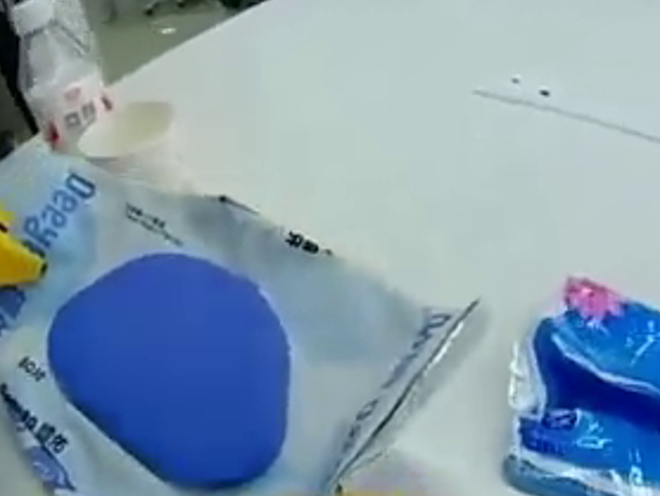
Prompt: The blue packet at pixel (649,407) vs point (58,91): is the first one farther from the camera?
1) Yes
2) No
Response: 2) No

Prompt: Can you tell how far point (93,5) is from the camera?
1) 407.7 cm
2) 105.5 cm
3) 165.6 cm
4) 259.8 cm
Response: 1) 407.7 cm

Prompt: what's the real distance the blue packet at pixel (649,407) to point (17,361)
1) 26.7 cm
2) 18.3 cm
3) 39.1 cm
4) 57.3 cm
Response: 1) 26.7 cm

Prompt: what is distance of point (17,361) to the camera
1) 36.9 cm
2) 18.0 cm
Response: 2) 18.0 cm

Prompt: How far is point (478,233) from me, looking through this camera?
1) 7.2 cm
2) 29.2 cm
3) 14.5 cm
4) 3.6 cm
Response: 2) 29.2 cm

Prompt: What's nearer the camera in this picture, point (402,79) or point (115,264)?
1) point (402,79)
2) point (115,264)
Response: 2) point (115,264)

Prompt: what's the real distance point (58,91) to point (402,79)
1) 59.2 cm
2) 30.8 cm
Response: 2) 30.8 cm

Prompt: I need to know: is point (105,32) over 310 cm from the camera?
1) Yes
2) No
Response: 1) Yes

